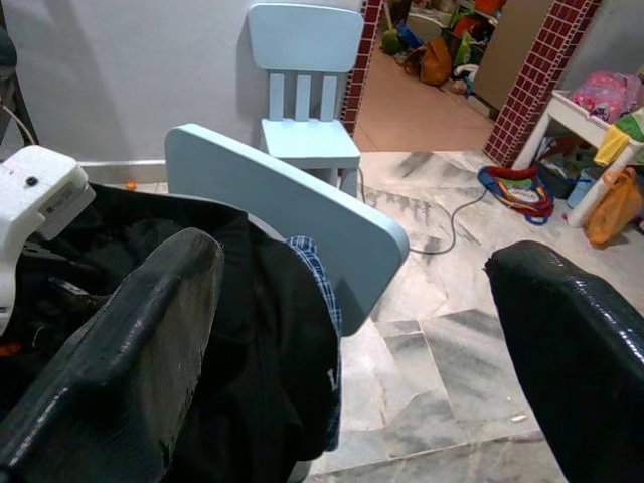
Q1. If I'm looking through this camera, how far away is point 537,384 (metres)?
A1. 0.082

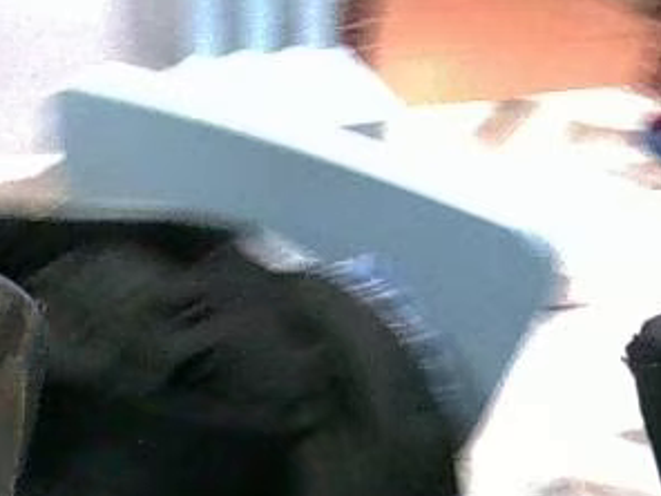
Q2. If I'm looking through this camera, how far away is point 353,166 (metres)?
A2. 0.535

